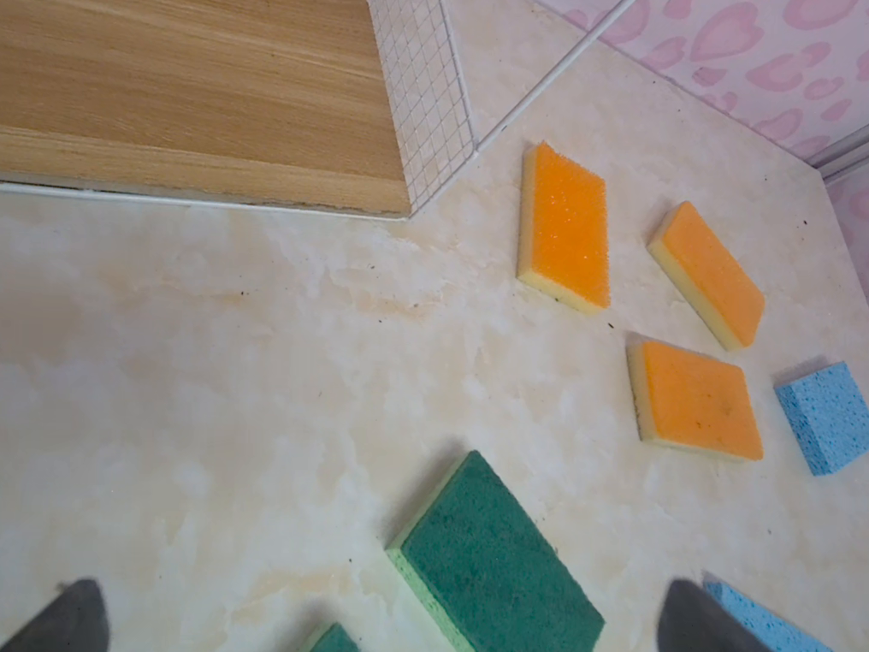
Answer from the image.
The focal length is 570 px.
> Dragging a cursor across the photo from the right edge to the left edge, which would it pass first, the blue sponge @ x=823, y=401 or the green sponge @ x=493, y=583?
the blue sponge
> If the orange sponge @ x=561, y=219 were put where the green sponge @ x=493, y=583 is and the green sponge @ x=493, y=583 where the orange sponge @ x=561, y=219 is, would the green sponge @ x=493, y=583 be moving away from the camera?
yes
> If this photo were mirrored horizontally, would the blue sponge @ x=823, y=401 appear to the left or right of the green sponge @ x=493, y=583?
left
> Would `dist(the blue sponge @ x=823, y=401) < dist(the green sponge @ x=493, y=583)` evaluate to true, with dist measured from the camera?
no
